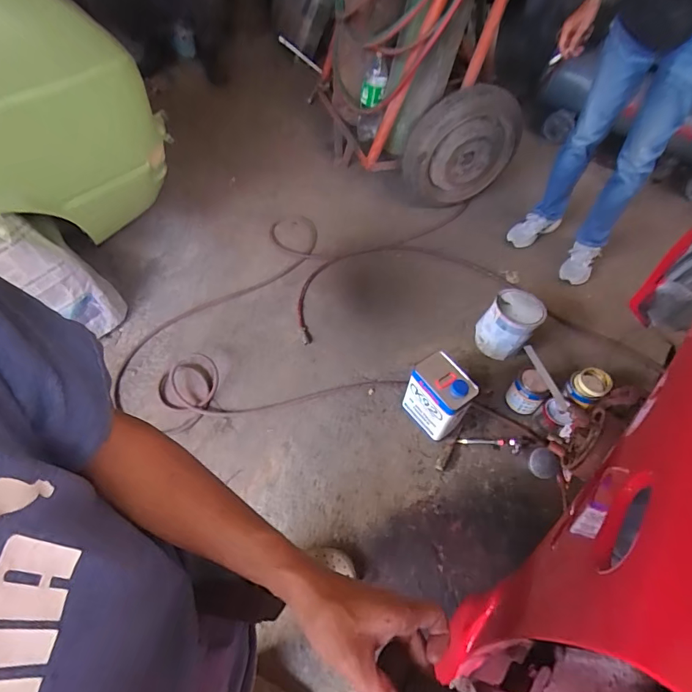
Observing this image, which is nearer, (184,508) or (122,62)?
(184,508)

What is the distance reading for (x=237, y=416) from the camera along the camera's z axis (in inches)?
56.41

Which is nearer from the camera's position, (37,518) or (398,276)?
(37,518)

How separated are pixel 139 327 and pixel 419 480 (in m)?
1.179

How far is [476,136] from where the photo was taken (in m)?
1.743

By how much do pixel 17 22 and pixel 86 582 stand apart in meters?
1.410

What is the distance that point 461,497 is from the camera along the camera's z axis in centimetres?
129.9

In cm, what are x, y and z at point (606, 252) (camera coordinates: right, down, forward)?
(117.1, -42.1, 190.9)

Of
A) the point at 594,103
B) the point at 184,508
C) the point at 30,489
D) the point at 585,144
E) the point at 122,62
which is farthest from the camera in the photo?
the point at 585,144

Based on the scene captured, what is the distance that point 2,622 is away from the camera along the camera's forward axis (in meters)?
0.192

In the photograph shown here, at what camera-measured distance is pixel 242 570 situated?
33.3 centimetres

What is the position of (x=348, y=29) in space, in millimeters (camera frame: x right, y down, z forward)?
(11, -1325, 1777)

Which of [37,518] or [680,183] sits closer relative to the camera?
[37,518]

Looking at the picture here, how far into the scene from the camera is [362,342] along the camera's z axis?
1.603m

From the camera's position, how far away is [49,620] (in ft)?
0.708

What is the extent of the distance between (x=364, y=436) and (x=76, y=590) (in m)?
1.186

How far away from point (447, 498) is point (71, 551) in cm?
120.7

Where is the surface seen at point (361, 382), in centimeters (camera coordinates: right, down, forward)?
(5.5, 13.2, 151.3)

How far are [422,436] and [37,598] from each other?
1.248 metres

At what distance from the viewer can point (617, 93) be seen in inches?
51.27

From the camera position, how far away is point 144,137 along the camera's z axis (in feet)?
4.279

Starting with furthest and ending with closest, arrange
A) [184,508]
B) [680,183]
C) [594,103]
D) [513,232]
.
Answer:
[680,183], [513,232], [594,103], [184,508]

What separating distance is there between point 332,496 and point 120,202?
3.741 feet
